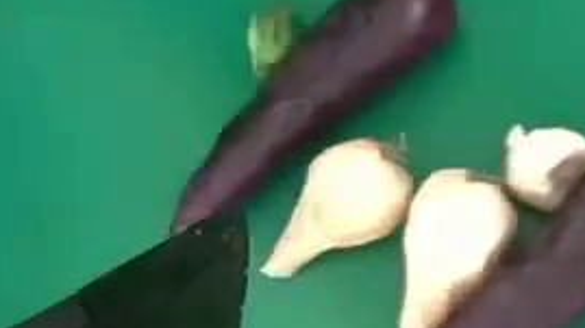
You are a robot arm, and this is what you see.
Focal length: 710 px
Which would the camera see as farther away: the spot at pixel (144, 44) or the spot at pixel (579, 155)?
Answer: spot at pixel (144, 44)
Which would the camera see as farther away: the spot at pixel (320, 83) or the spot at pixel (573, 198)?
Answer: spot at pixel (320, 83)
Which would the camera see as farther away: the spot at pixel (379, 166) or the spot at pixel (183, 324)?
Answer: spot at pixel (379, 166)
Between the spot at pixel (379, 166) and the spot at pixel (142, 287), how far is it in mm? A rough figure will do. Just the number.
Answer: 191
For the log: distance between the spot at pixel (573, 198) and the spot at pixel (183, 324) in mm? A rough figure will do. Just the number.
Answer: 188
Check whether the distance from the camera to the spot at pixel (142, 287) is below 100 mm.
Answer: Yes.
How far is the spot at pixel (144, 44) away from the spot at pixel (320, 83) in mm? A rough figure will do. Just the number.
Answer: 124
